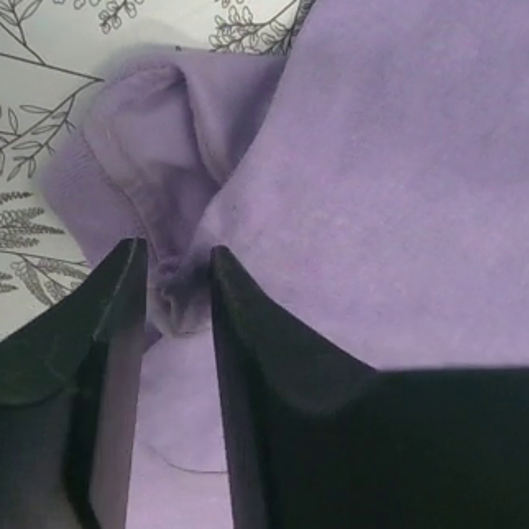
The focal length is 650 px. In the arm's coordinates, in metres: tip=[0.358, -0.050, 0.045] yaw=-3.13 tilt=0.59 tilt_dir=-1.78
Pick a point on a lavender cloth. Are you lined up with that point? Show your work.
Lavender cloth: at (475, 178)
Going straight down, the gripper lands at: (167, 239)
Offset right in the image ≈ 0.080 m
Offset up in the image ≈ 0.012 m
Image right, in the arm's axes = (cos(yaw), sin(yaw)) = (cos(-3.13), sin(-3.13)) = (-1.000, -0.012)
Image up, in the arm's axes = (-sin(yaw), cos(yaw)) = (0.012, -1.000)
Move = offset right × image right + offset up × image up = 0.080 × (-1.000, -0.012) + 0.012 × (0.012, -1.000) = (-0.080, -0.013) m
Goal = tip + move = (0.358, -0.050) + (-0.080, -0.013) = (0.278, -0.063) m
Length of the move = √((-0.080)² + (-0.013)²) = 0.081 m
Lined up (within 0.02 m)? 0.081 ≥ 0.02, so no
